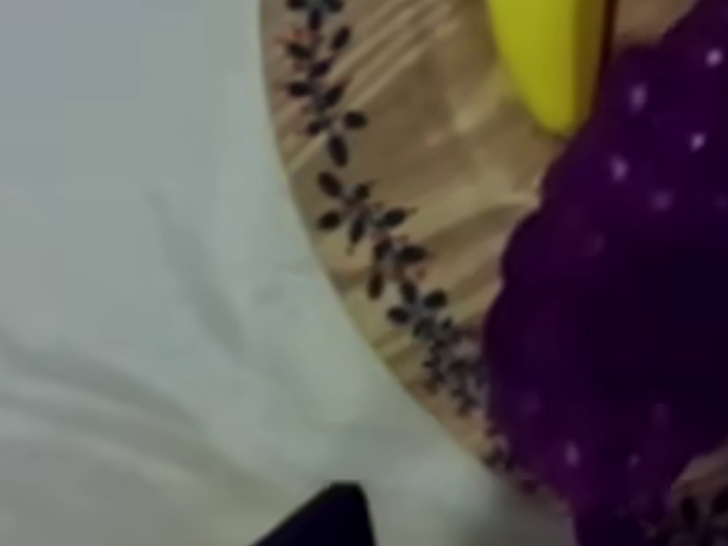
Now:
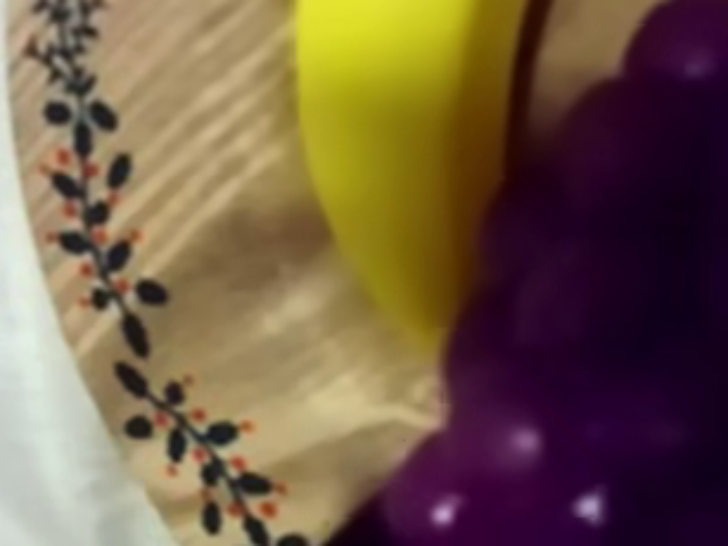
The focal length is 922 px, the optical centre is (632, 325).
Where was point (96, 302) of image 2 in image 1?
[310, 131]
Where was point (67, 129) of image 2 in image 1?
[303, 13]
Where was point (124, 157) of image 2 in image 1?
[345, 29]
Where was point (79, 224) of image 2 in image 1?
[304, 76]
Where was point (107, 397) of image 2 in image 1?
[308, 200]
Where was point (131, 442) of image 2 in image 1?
[321, 233]
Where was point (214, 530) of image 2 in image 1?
[376, 295]
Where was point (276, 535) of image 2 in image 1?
[423, 293]
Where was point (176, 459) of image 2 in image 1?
[355, 241]
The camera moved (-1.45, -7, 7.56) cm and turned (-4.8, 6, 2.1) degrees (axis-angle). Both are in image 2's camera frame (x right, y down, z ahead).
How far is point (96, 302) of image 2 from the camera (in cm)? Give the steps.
Same point in image 1: (310, 131)
Lens distortion: too large to triangulate
Depth ~ 16.5 cm
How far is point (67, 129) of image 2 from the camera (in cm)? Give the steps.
Same point in image 1: (303, 13)
Lens distortion: too large to triangulate
Depth ~ 15.4 cm
